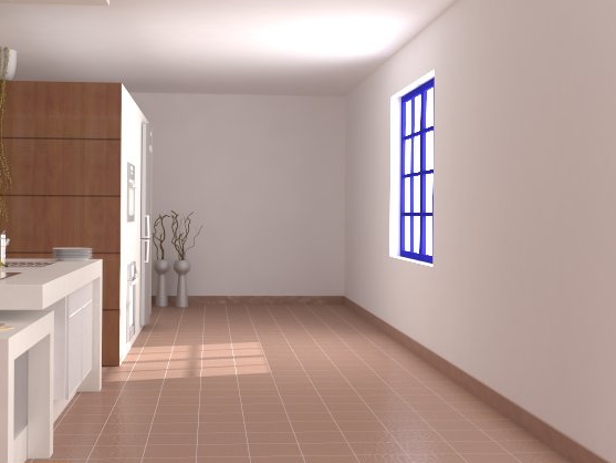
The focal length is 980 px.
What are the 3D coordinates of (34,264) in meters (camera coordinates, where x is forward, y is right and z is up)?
(5.48, -1.53, -0.18)

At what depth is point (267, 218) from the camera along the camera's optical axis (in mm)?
11731

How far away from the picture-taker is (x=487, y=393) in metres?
5.69

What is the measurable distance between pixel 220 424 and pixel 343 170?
702 cm

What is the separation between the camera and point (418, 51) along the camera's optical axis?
302 inches

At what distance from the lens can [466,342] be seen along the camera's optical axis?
6206 millimetres

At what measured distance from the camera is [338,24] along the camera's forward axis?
7313 millimetres

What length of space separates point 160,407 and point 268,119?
21.8 feet

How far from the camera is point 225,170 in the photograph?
11669 millimetres

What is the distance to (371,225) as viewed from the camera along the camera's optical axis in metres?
9.89

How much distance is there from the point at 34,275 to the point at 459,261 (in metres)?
2.94

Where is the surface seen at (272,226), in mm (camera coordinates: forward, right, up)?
(11734, -425, 60)

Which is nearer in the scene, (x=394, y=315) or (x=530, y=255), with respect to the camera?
(x=530, y=255)

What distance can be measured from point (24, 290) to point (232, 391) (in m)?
2.33

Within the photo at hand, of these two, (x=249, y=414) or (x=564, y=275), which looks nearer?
(x=564, y=275)

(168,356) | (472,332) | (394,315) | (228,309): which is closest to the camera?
(472,332)

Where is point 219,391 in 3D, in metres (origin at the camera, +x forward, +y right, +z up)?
(5.99, -0.54, -0.97)

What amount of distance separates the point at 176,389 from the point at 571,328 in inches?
104

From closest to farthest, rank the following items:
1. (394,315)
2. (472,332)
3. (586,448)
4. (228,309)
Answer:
(586,448) < (472,332) < (394,315) < (228,309)

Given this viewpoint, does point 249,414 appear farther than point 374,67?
No

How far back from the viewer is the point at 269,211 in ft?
38.5

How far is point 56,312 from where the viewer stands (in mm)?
4891

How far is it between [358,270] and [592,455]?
6586mm
